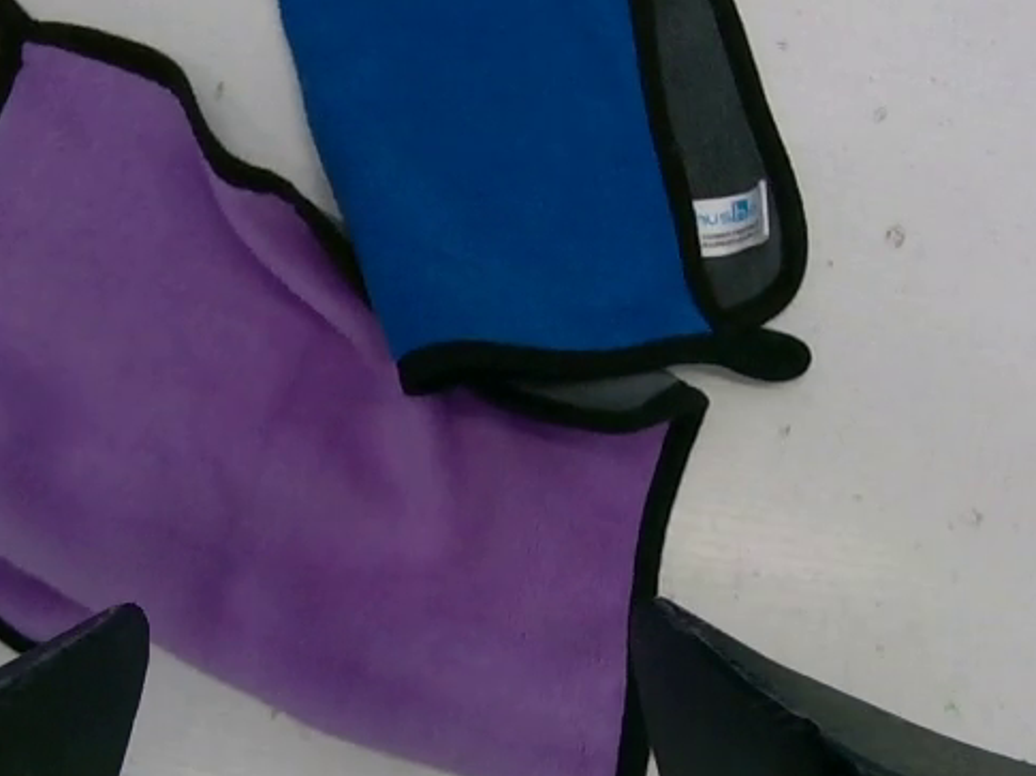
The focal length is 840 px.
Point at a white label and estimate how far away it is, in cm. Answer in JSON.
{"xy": [733, 223], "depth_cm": 29.1}
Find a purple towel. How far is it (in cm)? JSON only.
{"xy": [146, 407], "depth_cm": 28.5}
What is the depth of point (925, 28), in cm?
30.3
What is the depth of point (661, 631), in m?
0.134
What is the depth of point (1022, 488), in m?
0.293
